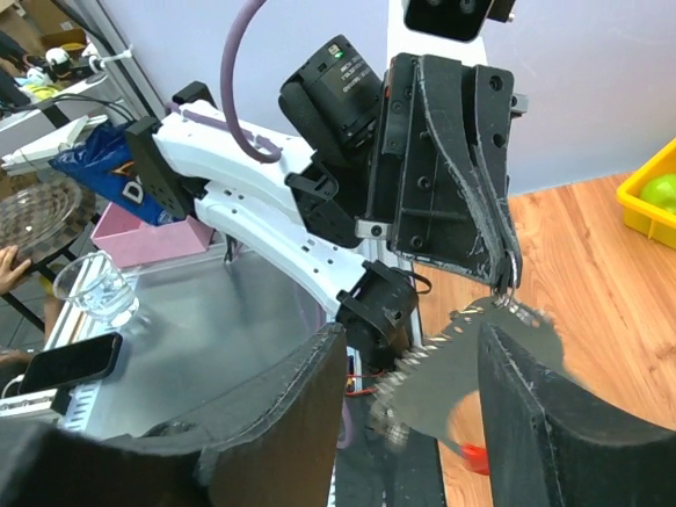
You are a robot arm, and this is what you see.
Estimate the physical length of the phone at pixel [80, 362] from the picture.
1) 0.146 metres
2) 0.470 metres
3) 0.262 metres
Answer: 1
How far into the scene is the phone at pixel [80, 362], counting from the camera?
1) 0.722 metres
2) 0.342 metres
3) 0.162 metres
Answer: 1
